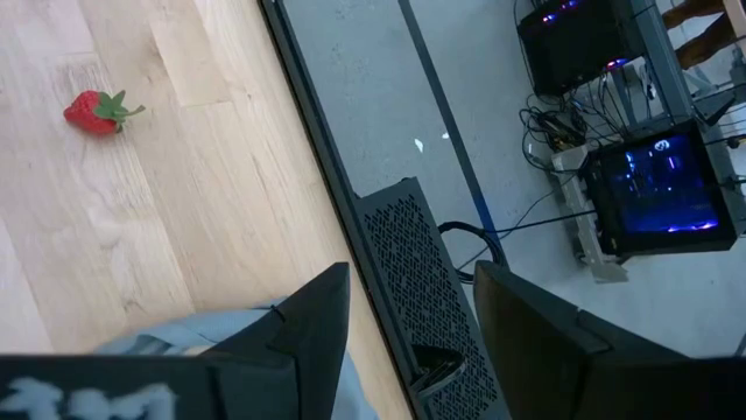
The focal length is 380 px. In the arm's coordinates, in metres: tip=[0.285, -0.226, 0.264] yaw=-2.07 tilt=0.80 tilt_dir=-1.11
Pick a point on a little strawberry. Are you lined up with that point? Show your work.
Little strawberry: pixel (97, 112)
Going straight down, the gripper lands at: (228, 302)
Offset right in the picture ≈ -0.117 m
Offset up in the picture ≈ 0.138 m
Picture right, in the arm's axes = (cos(yaw), sin(yaw)) = (cos(-2.07), sin(-2.07)) = (-0.479, -0.878)
Picture up, in the arm's axes = (-sin(yaw), cos(yaw)) = (0.878, -0.479)
Move = offset right × picture right + offset up × picture up = -0.117 × (-0.479, -0.878) + 0.138 × (0.878, -0.479) = (0.177, 0.037) m
Target = tip + move = (0.285, -0.226) + (0.177, 0.037) = (0.462, -0.189) m
Distance to move = √(0.177² + 0.037²) = 0.181 m
Lined up (within 0.02 m)? 0.181 ≥ 0.02, so no
